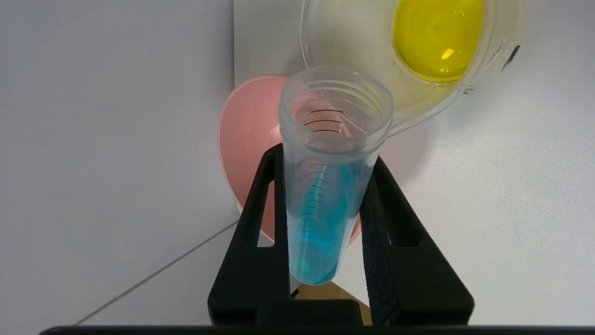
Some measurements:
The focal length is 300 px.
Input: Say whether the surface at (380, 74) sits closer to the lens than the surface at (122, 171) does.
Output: Yes.
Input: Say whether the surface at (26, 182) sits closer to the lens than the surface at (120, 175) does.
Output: Yes.
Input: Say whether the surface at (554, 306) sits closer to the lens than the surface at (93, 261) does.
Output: Yes.
